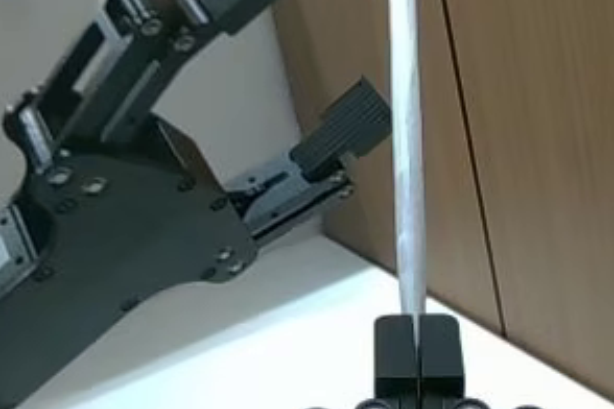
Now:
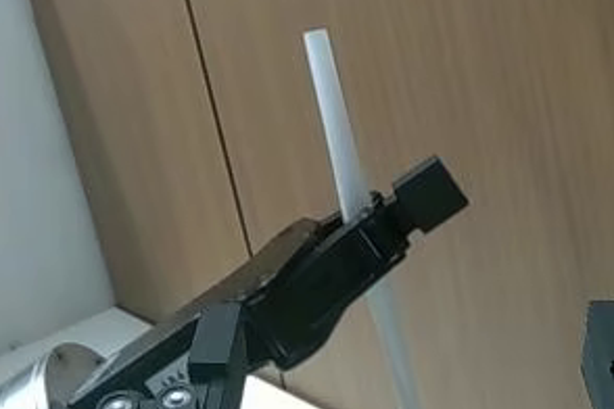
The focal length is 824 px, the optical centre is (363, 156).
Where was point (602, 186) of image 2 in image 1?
out of view
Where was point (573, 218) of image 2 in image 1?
out of view
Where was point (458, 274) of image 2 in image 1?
out of view
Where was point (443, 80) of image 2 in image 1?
out of view
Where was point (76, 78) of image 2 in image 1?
out of view
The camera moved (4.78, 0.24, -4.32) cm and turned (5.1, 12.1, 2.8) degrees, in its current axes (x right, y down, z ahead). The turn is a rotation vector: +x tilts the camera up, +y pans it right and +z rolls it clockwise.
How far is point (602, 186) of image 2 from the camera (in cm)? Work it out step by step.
Match in image 1: out of view, so can't triangulate
Depth by eye ~ 36.5 cm
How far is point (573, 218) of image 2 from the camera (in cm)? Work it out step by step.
Match in image 1: out of view, so can't triangulate
Depth by eye ~ 38.4 cm
